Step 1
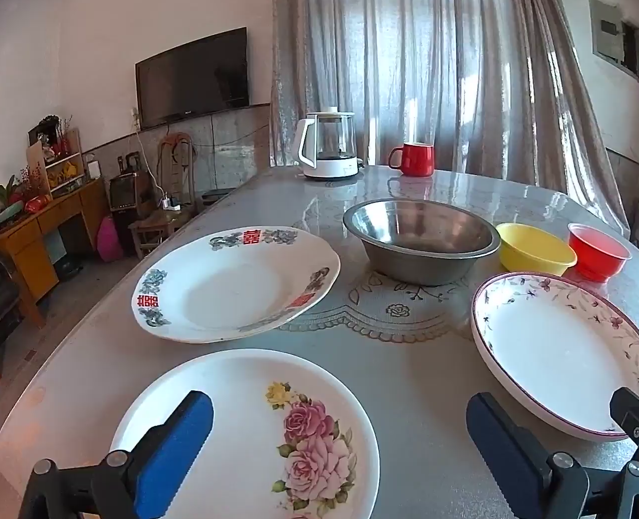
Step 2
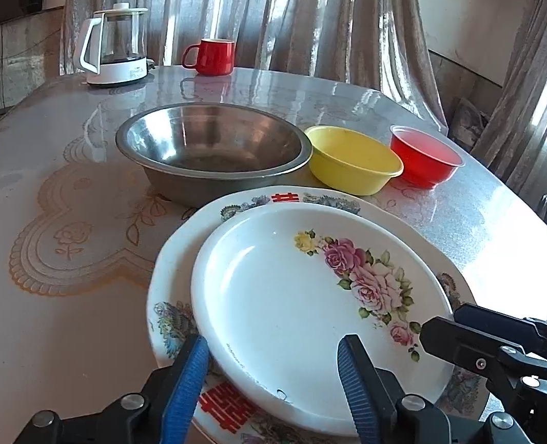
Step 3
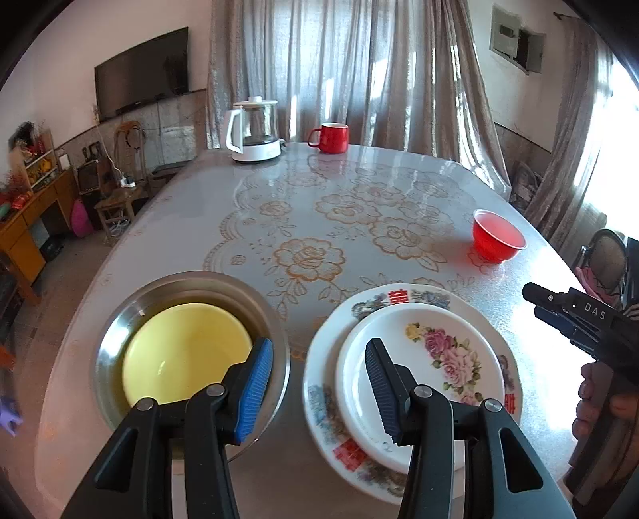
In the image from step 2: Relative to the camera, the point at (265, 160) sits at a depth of 309 millimeters.
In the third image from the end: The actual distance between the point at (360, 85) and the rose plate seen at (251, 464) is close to 1939 millimeters.
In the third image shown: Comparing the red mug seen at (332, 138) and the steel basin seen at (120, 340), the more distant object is the red mug.
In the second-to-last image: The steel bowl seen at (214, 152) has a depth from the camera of 315 millimeters.
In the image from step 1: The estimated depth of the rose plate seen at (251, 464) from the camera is 137 millimeters.
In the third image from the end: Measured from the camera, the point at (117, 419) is 161 millimeters away.
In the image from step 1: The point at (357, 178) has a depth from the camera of 705 millimeters.
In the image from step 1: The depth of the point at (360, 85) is 1647 millimeters.
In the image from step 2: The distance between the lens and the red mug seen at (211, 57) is 641 millimeters.
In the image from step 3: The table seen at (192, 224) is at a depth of 367 millimeters.
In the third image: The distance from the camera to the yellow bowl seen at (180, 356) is 197 millimeters.
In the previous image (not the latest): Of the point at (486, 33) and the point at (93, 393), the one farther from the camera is the point at (486, 33).
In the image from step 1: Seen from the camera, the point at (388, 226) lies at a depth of 353 millimeters.
